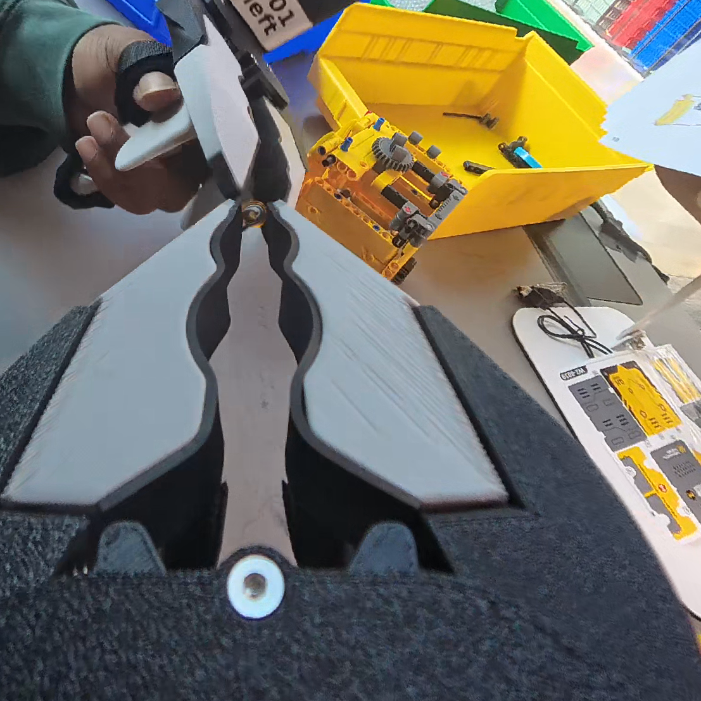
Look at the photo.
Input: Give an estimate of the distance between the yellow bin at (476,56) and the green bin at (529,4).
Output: 34.0 centimeters
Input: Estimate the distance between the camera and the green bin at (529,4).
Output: 78.2 centimeters
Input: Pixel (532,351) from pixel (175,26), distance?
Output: 36.6 centimeters
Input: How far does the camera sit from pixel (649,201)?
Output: 270.7 centimeters
